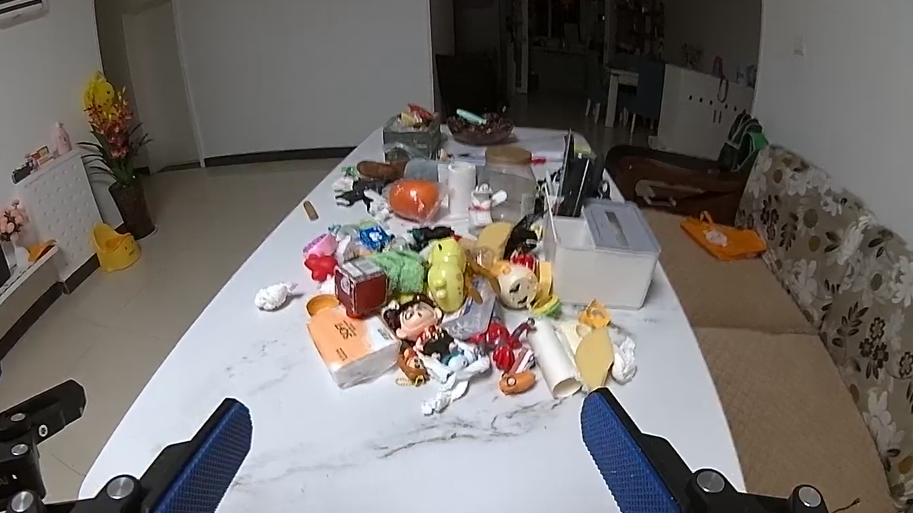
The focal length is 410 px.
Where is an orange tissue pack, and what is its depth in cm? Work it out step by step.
Pixel: (349, 347)
Edges: (321, 357), (385, 325)
Size in the image = √((385 - 321)² + (357 - 325)²) = 72 px
True size ≈ 9.3 cm
Distance = focal length · true size / size in the image = 410 · 9.3 / 72 = 53.0 cm
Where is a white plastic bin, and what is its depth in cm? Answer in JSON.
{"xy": [605, 257], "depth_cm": 53.7}
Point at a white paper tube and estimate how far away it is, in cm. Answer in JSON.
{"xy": [553, 359], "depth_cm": 46.3}
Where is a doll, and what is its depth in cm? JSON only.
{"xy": [412, 323], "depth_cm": 51.8}
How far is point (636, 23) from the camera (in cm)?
475.5
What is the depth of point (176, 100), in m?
3.301
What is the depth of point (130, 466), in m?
0.380
